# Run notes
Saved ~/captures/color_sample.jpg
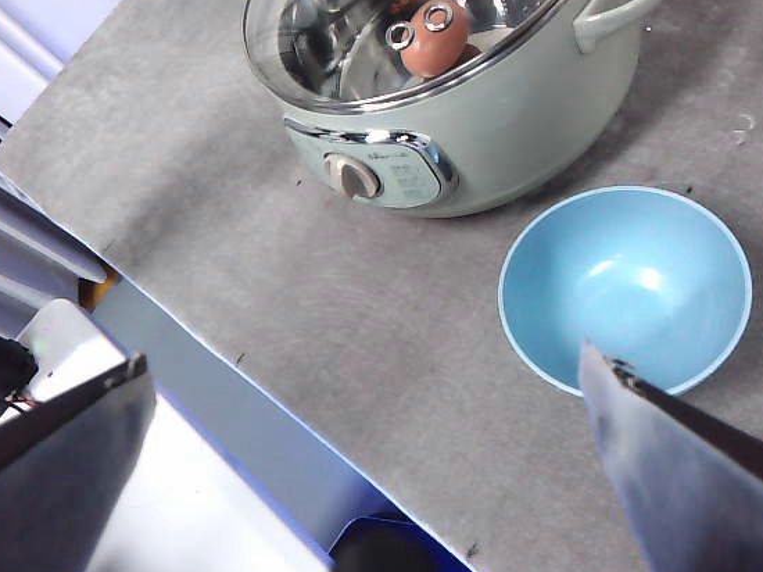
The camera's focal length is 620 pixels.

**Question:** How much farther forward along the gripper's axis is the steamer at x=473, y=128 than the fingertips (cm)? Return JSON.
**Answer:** {"result_cm": 23.4}

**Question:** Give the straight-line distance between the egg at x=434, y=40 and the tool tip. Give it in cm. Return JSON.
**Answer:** {"result_cm": 33.6}

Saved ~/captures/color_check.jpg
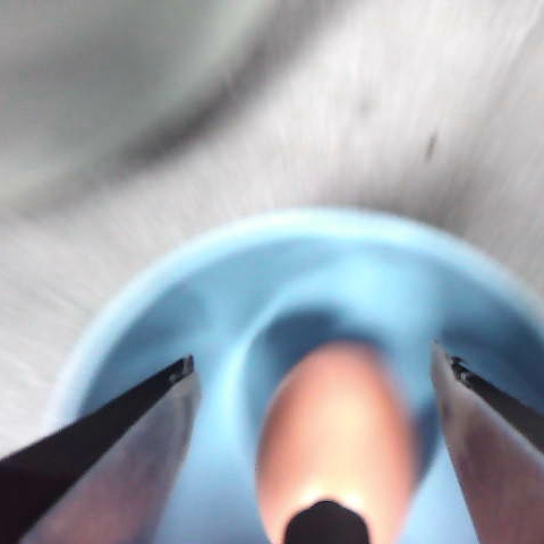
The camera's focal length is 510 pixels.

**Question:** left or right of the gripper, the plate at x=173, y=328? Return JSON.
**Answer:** {"result": "left"}

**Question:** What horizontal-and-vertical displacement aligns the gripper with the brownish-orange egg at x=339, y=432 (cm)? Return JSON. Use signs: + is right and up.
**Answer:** {"right_cm": 0.5, "up_cm": -1.0}

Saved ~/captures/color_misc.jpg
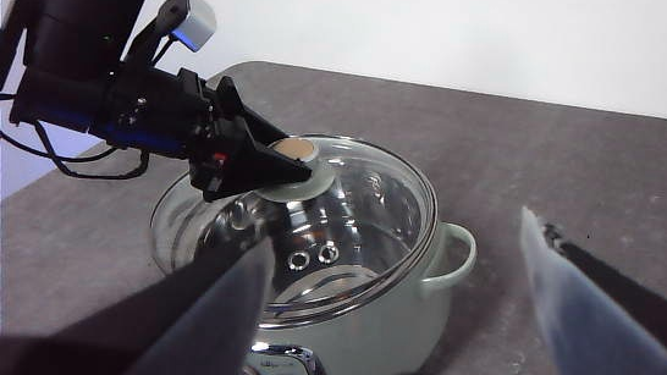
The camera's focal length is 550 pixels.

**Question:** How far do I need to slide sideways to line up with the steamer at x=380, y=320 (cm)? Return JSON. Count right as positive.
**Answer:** {"right_cm": -1.5}

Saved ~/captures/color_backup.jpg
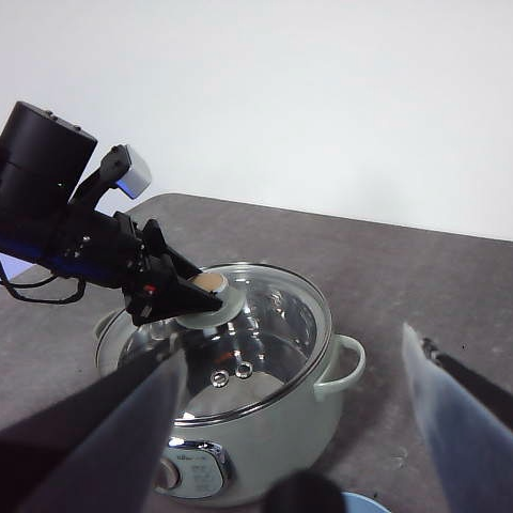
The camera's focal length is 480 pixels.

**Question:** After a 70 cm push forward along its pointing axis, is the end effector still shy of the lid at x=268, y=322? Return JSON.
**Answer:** {"result": false}

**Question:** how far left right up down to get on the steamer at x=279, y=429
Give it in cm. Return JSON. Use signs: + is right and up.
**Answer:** {"right_cm": -1.5, "up_cm": -22.0}

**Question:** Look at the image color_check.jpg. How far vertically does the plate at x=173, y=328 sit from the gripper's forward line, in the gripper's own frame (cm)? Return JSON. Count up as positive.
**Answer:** {"up_cm": 1.4}

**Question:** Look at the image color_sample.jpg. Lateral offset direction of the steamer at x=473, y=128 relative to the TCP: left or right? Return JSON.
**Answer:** {"result": "right"}

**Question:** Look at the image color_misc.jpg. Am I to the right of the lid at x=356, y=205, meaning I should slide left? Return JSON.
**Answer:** {"result": true}

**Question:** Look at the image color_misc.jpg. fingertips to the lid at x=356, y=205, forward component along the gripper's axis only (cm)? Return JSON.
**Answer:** {"result_cm": 37.5}

